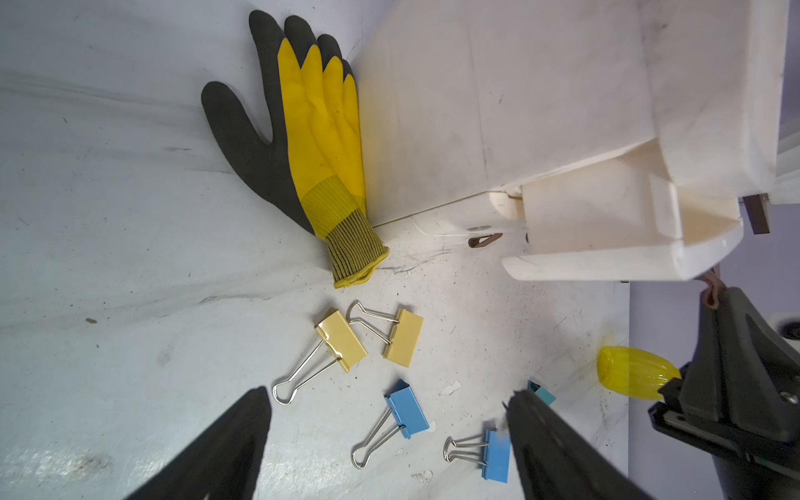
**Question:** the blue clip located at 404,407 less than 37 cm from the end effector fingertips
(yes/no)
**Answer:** yes

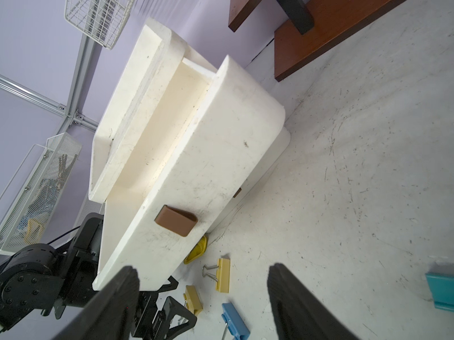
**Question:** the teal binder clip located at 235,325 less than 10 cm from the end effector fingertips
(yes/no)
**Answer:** no

